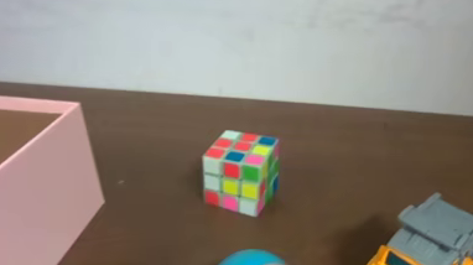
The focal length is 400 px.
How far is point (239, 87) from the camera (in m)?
0.61
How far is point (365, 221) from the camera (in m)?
0.39
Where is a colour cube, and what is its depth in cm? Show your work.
Position in the image: (242, 156)
Edge pixels: (235, 211), (246, 132)
Size in the image = √((246 - 235)² + (211 - 132)²) = 80 px
Physical size ≈ 7.7 cm
Depth = focal length × physical size / size in the image = 400 × 7.7 / 80 = 38.5 cm
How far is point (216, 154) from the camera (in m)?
0.37
